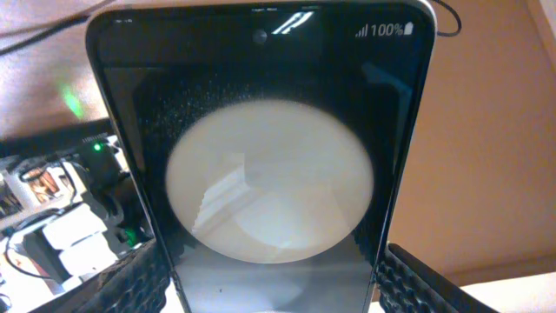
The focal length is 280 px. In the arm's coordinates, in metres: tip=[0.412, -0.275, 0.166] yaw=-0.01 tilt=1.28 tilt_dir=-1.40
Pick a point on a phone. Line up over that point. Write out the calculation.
Phone: at (261, 92)
Going straight down, the gripper lands at: (275, 256)
Error right in the image ≈ 0.024 m (measured in the arm's xy plane; from this camera angle, the point appears left of the landing spot)
Error up in the image ≈ 0.026 m
Image right, in the arm's axes = (cos(yaw), sin(yaw)) = (cos(-0.01), sin(-0.01)) = (1.000, -0.010)
Image up, in the arm's axes = (-sin(yaw), cos(yaw)) = (0.010, 1.000)
Move = error right × image right + error up × image up = 0.024 × (1.000, -0.010) + 0.026 × (0.010, 1.000) = (0.024, 0.026) m
Goal = tip + move = (0.412, -0.275) + (0.024, 0.026) = (0.436, -0.249) m
Distance to move = √(0.024² + 0.026²) = 0.035 m
Lined up before moving (within 0.02 m)? 0.035 ≥ 0.02, so no
